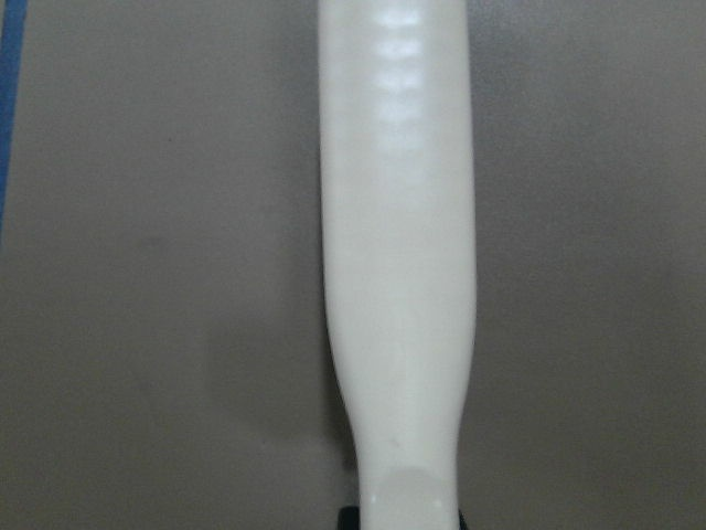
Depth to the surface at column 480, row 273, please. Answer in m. 0.194
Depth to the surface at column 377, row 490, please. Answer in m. 0.126
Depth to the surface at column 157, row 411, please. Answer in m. 0.203
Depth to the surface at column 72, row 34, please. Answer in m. 0.210
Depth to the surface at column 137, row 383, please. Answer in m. 0.204
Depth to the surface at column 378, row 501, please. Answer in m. 0.126
